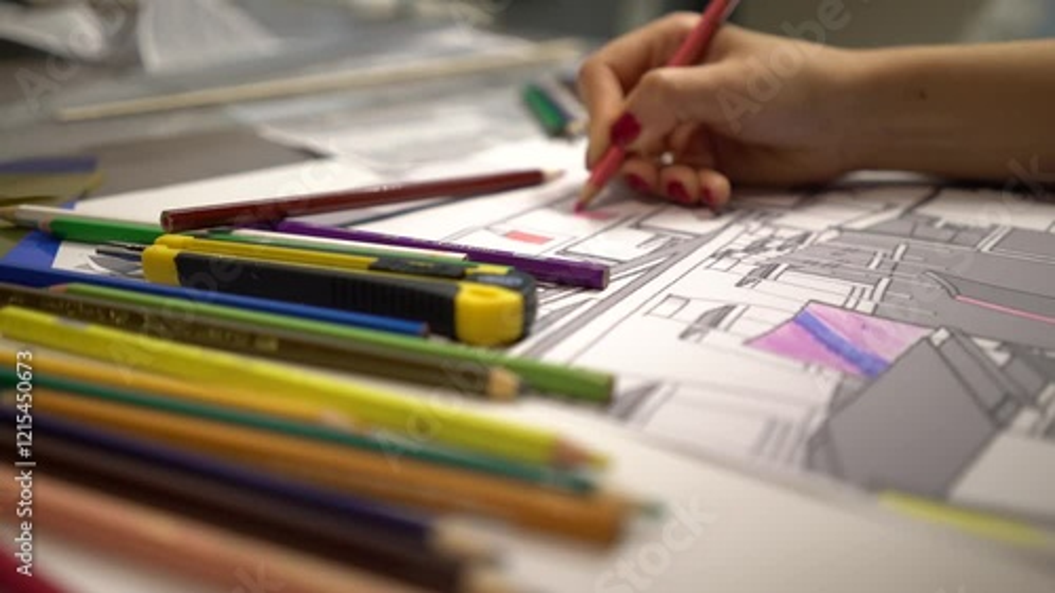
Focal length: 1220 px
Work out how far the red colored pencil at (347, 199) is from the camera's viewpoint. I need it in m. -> about 0.536 m
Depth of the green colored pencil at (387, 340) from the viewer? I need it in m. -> about 0.385 m
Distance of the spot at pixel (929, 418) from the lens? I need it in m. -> about 0.381 m
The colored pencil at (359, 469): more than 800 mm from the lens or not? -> no
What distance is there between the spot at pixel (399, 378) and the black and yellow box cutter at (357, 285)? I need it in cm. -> about 5.3 cm
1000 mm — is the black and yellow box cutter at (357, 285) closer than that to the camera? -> yes
